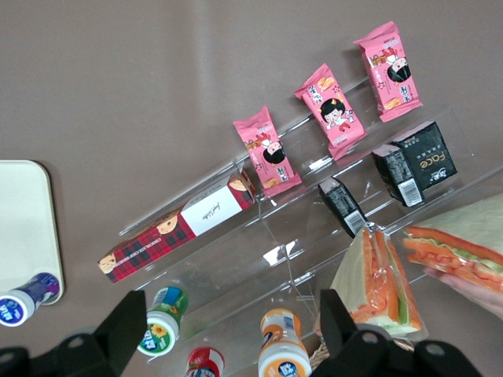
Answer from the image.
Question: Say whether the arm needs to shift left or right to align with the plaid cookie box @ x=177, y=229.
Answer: Left

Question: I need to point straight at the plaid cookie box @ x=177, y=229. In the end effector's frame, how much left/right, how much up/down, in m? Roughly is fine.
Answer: 0.10 metres to the left, 0.03 metres down

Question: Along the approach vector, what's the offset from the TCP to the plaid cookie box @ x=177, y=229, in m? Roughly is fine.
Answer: 0.25 metres

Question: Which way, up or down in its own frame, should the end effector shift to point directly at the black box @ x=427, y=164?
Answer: Up

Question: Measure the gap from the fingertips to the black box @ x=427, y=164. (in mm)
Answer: 323 millimetres

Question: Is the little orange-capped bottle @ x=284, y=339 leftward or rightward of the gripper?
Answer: Right

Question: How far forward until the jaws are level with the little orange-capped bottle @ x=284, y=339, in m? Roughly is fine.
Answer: 0.16 metres

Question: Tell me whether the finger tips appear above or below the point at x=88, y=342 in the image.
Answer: Above

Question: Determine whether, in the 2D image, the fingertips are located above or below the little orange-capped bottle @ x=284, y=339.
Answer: Above

